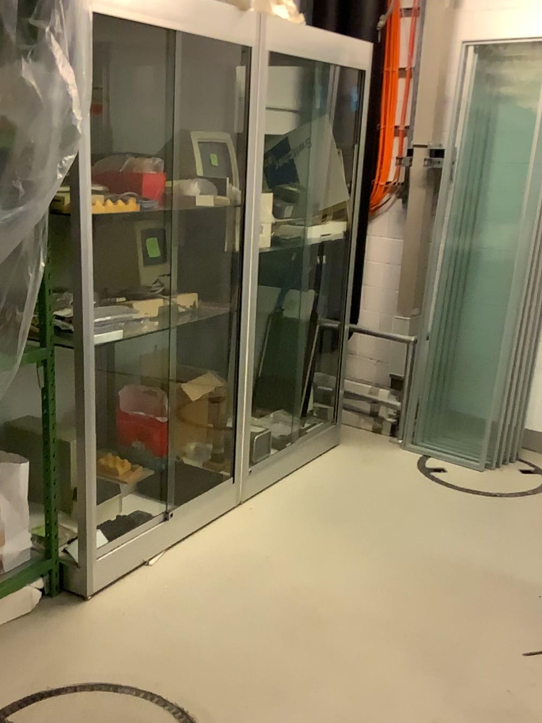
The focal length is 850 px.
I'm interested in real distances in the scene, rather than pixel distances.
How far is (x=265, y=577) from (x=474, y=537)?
3.16 feet

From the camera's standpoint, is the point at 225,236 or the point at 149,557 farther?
the point at 225,236

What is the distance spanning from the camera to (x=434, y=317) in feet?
15.3

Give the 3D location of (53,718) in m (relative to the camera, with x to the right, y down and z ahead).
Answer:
(-0.60, 0.98, 2.30)

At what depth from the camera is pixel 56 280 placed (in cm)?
263

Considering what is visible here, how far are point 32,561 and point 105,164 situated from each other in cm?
138

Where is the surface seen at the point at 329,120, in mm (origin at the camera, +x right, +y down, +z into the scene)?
(289, -1188, 4267)

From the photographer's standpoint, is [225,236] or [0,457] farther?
[225,236]

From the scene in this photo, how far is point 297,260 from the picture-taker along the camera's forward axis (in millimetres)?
4459

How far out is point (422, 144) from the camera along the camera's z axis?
4901 millimetres

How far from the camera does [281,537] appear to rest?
11.4ft

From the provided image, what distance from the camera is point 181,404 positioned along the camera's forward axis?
149 inches

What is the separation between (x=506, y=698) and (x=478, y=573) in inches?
30.8

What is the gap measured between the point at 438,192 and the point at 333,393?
4.16ft

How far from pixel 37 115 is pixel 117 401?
1.39 metres

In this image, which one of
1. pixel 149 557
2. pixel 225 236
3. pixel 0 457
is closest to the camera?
pixel 0 457

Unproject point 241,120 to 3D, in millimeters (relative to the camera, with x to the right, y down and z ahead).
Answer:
(-125, -1015, 3639)

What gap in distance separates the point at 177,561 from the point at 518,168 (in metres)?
2.44

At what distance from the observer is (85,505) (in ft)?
9.41

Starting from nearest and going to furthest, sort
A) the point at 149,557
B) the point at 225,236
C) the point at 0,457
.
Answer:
the point at 0,457
the point at 149,557
the point at 225,236

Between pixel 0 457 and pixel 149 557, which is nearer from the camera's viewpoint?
pixel 0 457

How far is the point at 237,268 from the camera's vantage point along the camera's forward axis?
12.2 feet

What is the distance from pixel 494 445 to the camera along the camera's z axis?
439cm
